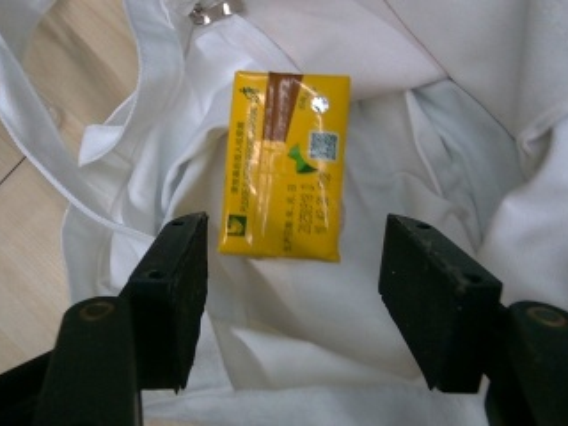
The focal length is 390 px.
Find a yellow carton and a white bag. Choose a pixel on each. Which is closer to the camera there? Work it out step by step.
Yellow carton: pixel (284, 164), depth ~ 12.7 cm
White bag: pixel (449, 116), depth ~ 22.1 cm
Depths: 12.7 < 22.1
Closer: yellow carton
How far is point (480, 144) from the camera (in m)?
0.212
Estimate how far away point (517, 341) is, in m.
0.061
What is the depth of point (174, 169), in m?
0.202
